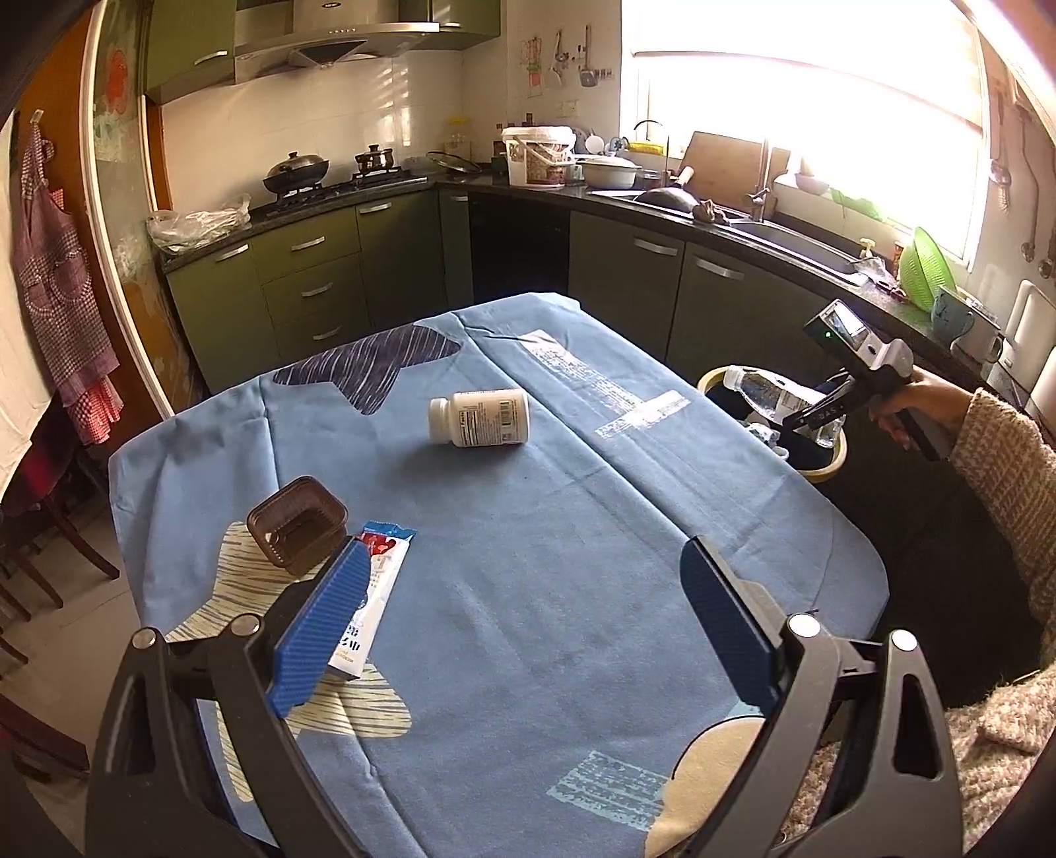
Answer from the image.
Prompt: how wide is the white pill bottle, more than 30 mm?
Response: yes

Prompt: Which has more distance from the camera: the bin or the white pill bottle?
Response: The farther one is the bin.

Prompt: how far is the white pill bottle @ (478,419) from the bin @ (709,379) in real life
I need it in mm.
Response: Approximately 361 mm.

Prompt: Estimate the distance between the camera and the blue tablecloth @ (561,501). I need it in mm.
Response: Depth: 314 mm.

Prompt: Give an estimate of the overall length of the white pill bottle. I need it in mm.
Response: close to 84 mm

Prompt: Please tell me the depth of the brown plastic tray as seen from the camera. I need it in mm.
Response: Approximately 289 mm.

